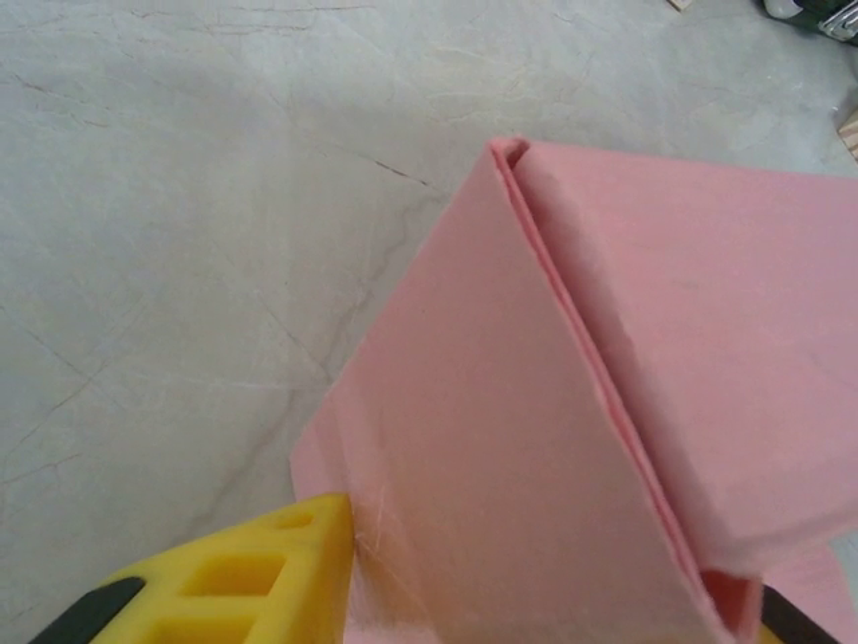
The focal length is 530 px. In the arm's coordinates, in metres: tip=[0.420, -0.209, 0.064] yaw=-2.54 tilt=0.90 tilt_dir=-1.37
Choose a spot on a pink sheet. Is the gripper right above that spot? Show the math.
Pink sheet: pixel (516, 522)
Going straight down, the gripper lands at: (425, 523)
Error right in the image ≈ -0.006 m, after correcting for the viewing angle (in raw pixels, the point is right of the landing spot)
Error up in the image ≈ 0.000 m
Image right, in the arm's axes = (cos(yaw), sin(yaw)) = (cos(-2.54), sin(-2.54)) = (-0.824, -0.566)
Image up, in the arm's axes = (-sin(yaw), cos(yaw)) = (0.566, -0.824)
Move = error right × image right + error up × image up = -0.006 × (-0.824, -0.566) + 0.000 × (0.566, -0.824) = (0.005, 0.003) m
New position = tip + move = (0.420, -0.209) + (0.005, 0.003) = (0.425, -0.206) m
Distance to move = √(0.005² + 0.003²) = 0.006 m
Lined up (within 0.02 m)? 0.006 < 0.02, so yes
